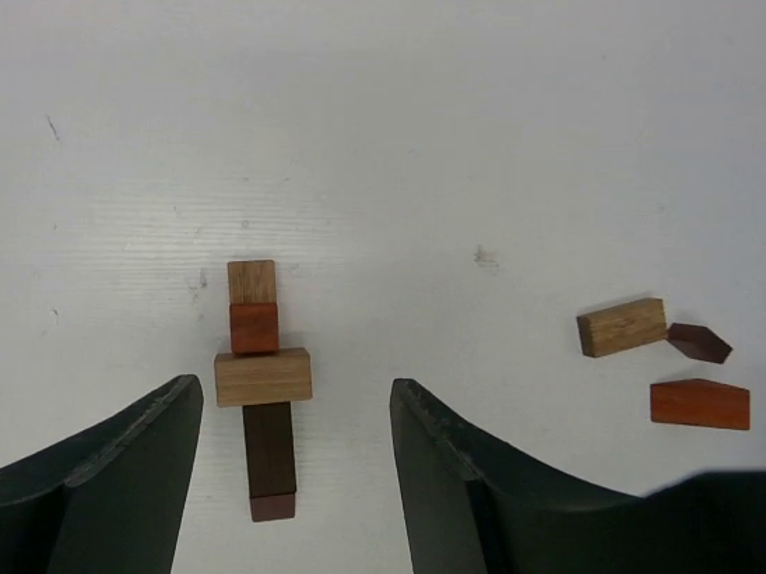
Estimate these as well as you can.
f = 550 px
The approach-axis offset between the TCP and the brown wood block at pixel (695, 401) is 4.9 inches.
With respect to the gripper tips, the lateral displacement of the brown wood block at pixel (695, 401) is 10.9 inches to the right.
